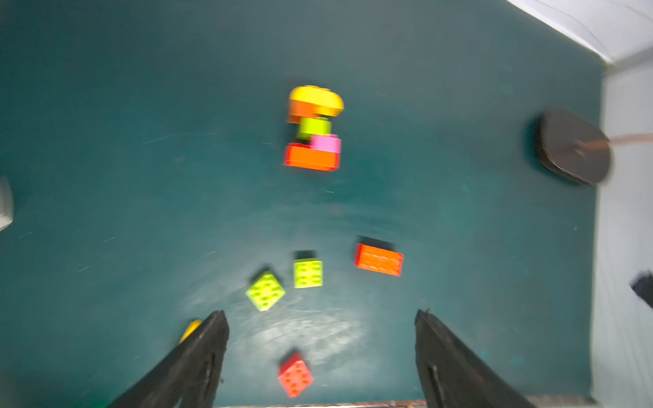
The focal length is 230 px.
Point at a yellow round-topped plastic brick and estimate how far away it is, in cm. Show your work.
Pixel: (320, 97)
Endpoints: (296, 87), (341, 111)
Span in the image = sqrt((341 - 296)^2 + (111 - 87)^2) = 51 px
Actual span: about 6.6 cm
Depth = focal length * actual span / span in the image = 230 * 6.6 / 51 = 29.8 cm
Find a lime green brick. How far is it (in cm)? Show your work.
Pixel: (266, 291)
Endpoints: (256, 281), (275, 303)
Span in the image = sqrt((275 - 256)^2 + (303 - 281)^2) = 29 px
Actual span: about 3.5 cm
Depth = focal length * actual span / span in the image = 230 * 3.5 / 29 = 27.8 cm
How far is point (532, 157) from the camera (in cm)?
45.6
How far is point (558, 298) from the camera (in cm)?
45.6
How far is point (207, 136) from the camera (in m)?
0.295
